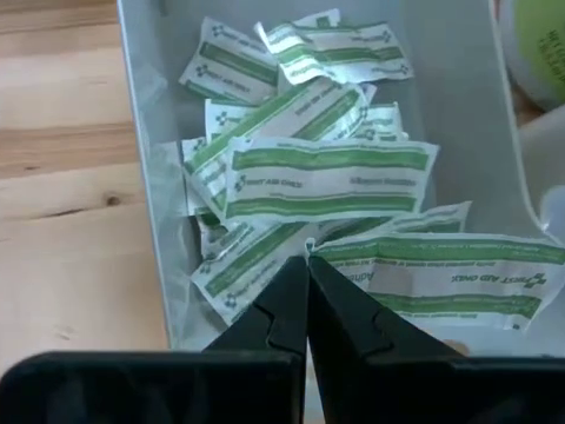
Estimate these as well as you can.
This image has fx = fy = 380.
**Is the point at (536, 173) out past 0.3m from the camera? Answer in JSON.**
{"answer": false}

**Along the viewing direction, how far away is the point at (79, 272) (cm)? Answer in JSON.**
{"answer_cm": 17.5}

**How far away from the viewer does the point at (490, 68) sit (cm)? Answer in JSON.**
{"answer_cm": 15.4}

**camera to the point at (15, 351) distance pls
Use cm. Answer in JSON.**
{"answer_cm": 16.9}

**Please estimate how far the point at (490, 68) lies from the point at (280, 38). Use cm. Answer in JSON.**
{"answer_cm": 8.5}

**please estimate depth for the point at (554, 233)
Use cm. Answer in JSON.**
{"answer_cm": 14.2}

